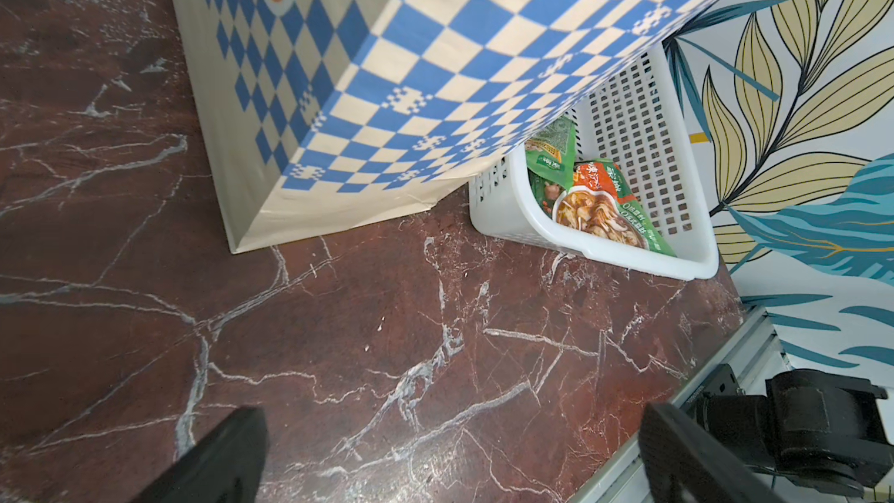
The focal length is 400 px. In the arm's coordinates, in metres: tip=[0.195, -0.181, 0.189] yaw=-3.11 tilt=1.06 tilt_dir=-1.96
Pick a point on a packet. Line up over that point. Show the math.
Packet: pixel (549, 150)
Spot straight below the gripper: (267, 411)
Offset right in the image ≈ 0.219 m
Offset up in the image ≈ 0.221 m
Image right, in the arm's axes = (cos(yaw), sin(yaw)) = (cos(-3.11), sin(-3.11)) = (-1.000, -0.032)
Image up, in the arm's axes = (-sin(yaw), cos(yaw)) = (0.032, -1.000)
Move = offset right · image right + offset up · image up = 0.219 · (-1.000, -0.032) + 0.221 · (0.032, -1.000) = (-0.212, -0.228) m
Target = tip + move = (0.195, -0.181) + (-0.212, -0.228) = (-0.017, -0.409) m
Distance to move = √((-0.212)² + (-0.228)²) = 0.311 m
Lined up before the move (within 0.02 m)? 0.311 ≥ 0.02, so no
